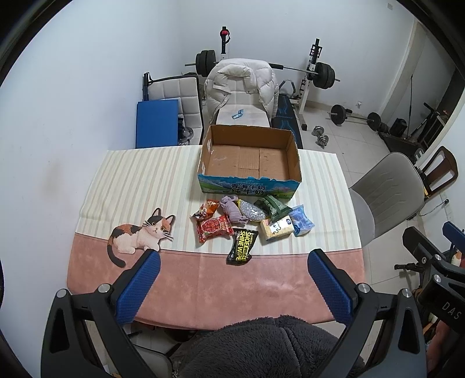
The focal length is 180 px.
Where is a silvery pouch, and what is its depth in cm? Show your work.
Position in the image: (253, 211)
Opposite edges: (236, 204), (263, 219)
Apparent size = sqrt((263 - 236)^2 + (219 - 204)^2) = 31 px
Physical size: about 9.9 cm
Depth = focal length * physical size / apparent size = 180 * 9.9 / 31 = 57.5 cm
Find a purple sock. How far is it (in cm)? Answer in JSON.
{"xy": [232, 211], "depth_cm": 56.3}
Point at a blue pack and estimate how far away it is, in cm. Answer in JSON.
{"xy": [302, 221], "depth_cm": 55.1}
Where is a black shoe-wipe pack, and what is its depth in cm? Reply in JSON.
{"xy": [243, 247], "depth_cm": 51.8}
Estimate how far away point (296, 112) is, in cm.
200.1
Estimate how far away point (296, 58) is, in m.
1.547
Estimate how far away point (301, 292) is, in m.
0.464
